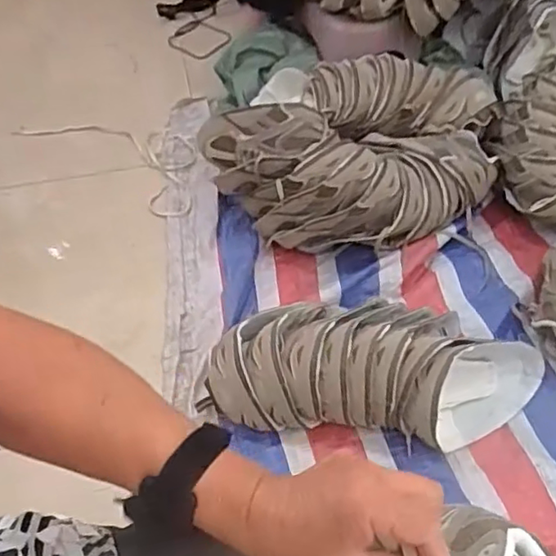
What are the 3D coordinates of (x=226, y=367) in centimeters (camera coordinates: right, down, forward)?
(-7.3, 13.1, 84.4)

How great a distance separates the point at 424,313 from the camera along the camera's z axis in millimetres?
891

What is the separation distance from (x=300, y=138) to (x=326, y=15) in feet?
1.264

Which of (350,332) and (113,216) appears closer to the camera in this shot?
(350,332)

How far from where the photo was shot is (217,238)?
3.876 feet

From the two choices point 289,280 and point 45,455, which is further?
point 289,280

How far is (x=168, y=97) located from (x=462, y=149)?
2.962ft

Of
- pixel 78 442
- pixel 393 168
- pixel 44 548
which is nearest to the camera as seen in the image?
pixel 78 442

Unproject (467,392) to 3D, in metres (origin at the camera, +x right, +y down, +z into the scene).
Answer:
(0.296, 0.180, 0.888)

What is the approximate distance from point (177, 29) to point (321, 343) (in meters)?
1.166

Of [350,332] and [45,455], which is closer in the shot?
[45,455]

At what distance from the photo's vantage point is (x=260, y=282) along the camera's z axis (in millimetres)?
1126

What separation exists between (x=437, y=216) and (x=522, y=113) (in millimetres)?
235

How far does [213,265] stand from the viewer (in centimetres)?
114.2

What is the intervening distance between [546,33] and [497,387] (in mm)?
878

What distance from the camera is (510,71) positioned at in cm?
134.2

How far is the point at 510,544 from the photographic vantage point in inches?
13.42

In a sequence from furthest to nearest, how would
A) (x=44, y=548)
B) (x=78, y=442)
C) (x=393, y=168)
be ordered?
(x=393, y=168), (x=44, y=548), (x=78, y=442)

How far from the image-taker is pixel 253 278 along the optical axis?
110.7cm

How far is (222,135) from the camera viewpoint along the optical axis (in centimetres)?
111.6

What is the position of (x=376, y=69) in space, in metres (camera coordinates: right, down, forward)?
(0.191, -0.388, 1.186)

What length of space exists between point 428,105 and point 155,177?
1.875 ft

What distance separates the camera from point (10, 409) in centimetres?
33.0
